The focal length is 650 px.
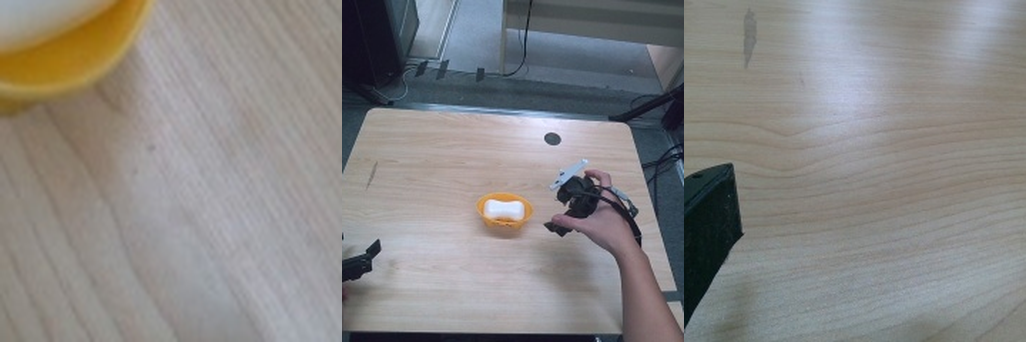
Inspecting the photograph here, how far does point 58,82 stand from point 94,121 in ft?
0.15

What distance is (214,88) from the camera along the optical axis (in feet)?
0.61

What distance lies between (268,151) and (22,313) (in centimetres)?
8.0

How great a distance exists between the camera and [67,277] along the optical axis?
0.558 ft

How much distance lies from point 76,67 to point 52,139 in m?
0.05

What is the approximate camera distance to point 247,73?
0.19 meters

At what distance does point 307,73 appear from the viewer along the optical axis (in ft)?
0.63

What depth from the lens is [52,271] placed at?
17.0cm

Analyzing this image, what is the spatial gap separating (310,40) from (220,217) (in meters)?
0.06

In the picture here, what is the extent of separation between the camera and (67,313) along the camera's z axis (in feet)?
0.55

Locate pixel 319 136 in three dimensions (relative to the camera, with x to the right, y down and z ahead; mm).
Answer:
(41, -9, 186)

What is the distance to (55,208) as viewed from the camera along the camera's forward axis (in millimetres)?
175

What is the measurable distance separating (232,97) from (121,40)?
58 millimetres

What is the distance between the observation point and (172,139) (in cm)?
18.2

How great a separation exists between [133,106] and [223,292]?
0.06 meters

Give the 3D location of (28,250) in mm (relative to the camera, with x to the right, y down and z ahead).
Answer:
(-38, 21, 171)

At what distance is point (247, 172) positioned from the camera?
0.18m

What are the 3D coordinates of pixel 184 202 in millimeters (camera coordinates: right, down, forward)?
(3, 9, 178)
